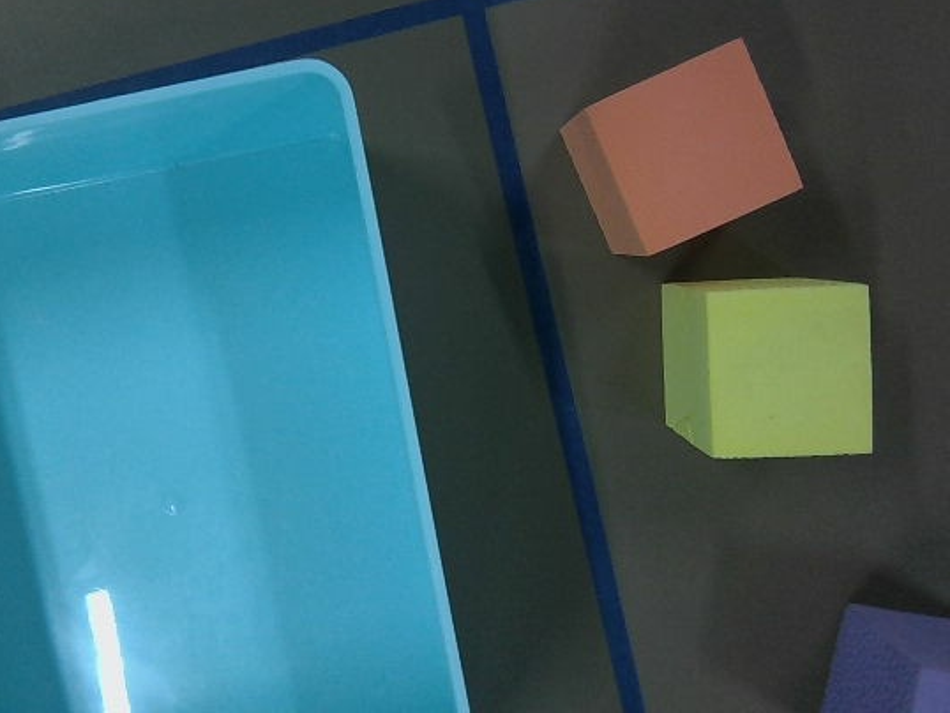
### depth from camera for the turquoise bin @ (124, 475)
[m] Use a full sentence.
The range from the camera to the turquoise bin @ (124, 475) is 0.374 m.

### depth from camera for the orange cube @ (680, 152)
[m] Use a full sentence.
The range from the camera to the orange cube @ (680, 152) is 0.303 m.

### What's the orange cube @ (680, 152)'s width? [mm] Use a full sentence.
The true width of the orange cube @ (680, 152) is 75 mm.

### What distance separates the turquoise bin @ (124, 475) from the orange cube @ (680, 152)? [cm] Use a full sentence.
The distance from the turquoise bin @ (124, 475) to the orange cube @ (680, 152) is 27.4 cm.

